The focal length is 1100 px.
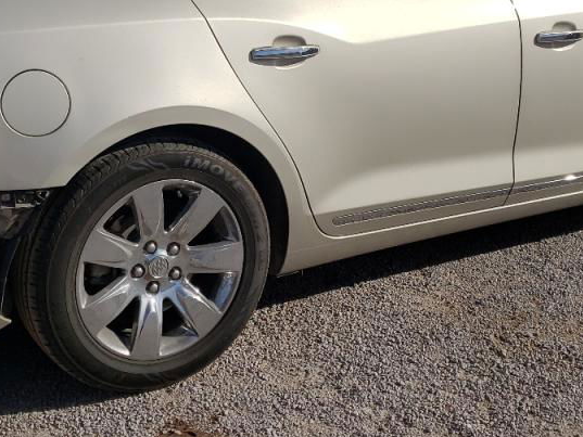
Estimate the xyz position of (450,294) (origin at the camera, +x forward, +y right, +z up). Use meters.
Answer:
(4.03, 0.57, -0.27)

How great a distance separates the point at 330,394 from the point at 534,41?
1422 mm

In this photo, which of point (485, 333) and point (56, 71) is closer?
point (56, 71)

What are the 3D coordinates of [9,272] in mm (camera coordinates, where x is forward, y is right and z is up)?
(3028, -774, -147)

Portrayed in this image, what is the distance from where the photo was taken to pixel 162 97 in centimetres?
303

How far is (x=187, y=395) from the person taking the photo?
11.0 ft

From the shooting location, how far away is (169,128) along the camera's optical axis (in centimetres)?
313

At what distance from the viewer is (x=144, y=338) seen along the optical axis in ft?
10.6

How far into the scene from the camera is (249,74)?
322 centimetres

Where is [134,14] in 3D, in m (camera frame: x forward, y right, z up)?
(3.07, -0.45, 0.58)

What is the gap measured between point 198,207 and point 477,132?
1101 millimetres

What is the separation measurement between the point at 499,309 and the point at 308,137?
1.02m

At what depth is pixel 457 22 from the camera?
11.9 feet

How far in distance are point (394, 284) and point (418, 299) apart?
153 millimetres

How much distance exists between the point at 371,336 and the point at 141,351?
0.84 metres

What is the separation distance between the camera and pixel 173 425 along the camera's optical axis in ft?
10.4

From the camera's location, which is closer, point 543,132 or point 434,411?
point 434,411

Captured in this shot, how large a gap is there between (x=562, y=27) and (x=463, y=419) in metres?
1.48

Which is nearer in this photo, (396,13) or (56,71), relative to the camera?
(56,71)

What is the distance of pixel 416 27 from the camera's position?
355 centimetres

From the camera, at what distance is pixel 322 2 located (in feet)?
11.1
